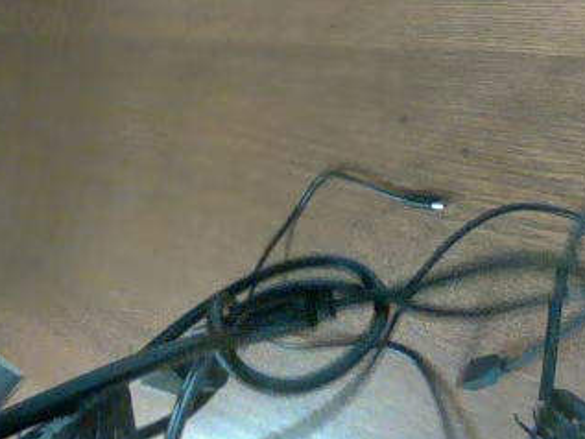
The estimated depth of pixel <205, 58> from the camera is 48.9 cm.
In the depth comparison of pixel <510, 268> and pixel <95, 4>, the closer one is pixel <510, 268>.
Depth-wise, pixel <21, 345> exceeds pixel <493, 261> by 27.3 cm.
